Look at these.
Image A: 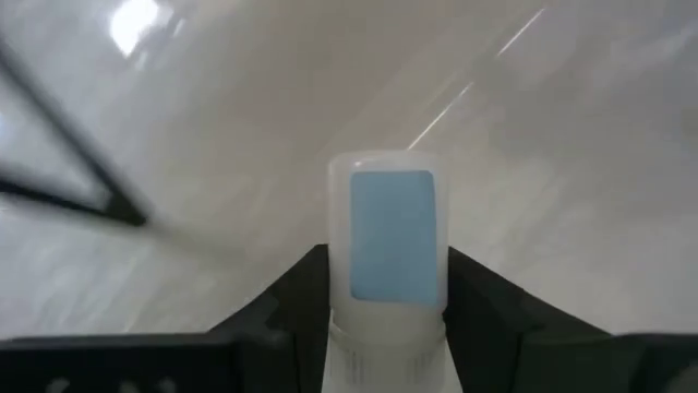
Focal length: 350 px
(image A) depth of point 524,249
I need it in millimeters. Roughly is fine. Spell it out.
one hundred seventy-eight millimetres
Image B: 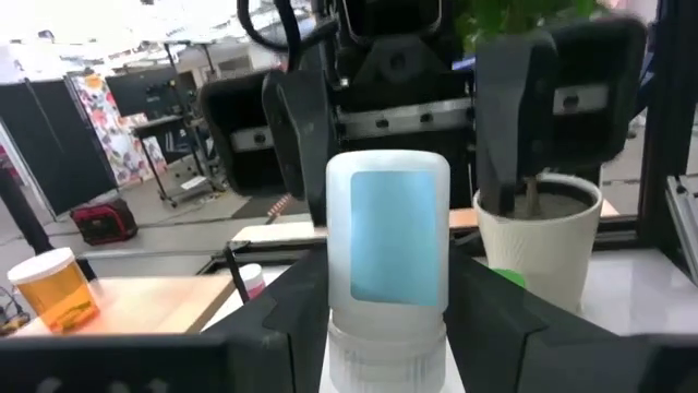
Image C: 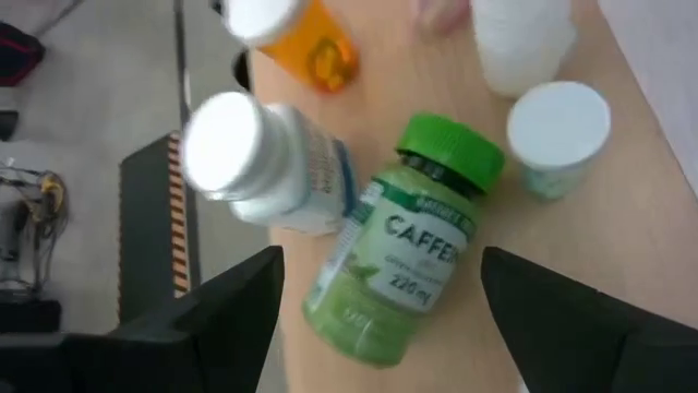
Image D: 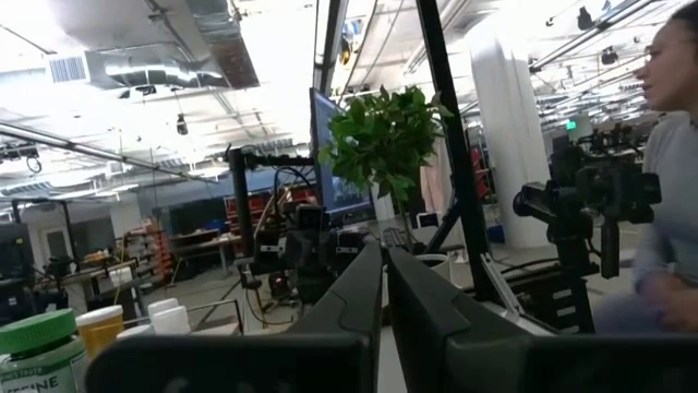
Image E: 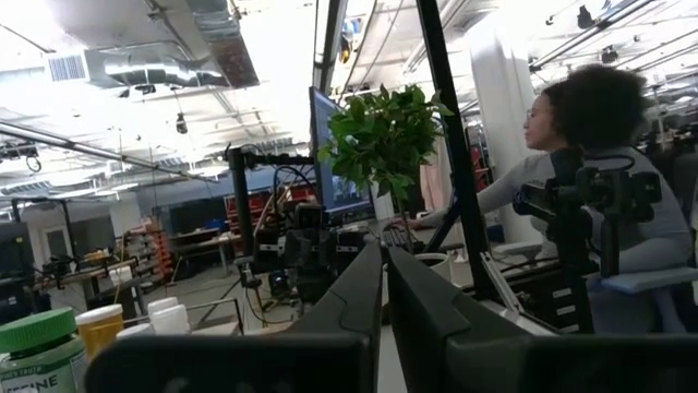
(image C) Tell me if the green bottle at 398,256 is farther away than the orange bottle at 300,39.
nope
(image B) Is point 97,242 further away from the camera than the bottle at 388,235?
yep
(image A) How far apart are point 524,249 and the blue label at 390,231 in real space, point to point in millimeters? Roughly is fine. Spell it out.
one hundred twenty-six millimetres
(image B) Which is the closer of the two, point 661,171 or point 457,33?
point 457,33
